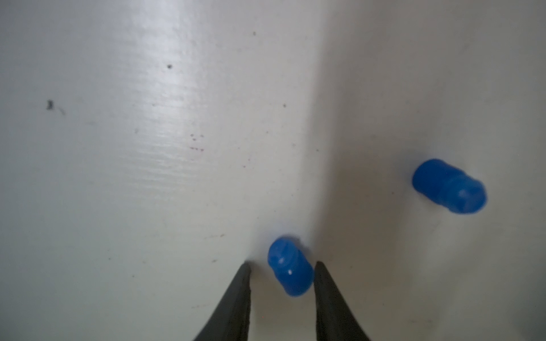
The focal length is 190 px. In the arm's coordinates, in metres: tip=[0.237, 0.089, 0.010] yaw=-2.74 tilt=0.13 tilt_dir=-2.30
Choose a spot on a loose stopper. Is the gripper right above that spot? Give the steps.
Loose stopper: pixel (291, 268)
Where the gripper would land: (277, 265)
Gap right in the image ≈ 0.002 m
Gap up in the image ≈ 0.019 m
Image right, in the arm's axes = (cos(yaw), sin(yaw)) = (cos(-2.74), sin(-2.74)) = (-0.920, -0.391)
Image up, in the arm's axes = (-sin(yaw), cos(yaw)) = (0.391, -0.920)
Move = gap right × image right + gap up × image up = 0.002 × (-0.920, -0.391) + 0.019 × (0.391, -0.920) = (0.006, -0.018) m
New position = tip + move = (0.237, 0.089) + (0.006, -0.018) = (0.243, 0.071) m
Distance to move = √(0.006² + (-0.018)²) = 0.019 m
Lined up (within 0.02 m)? 0.019 < 0.02, so yes
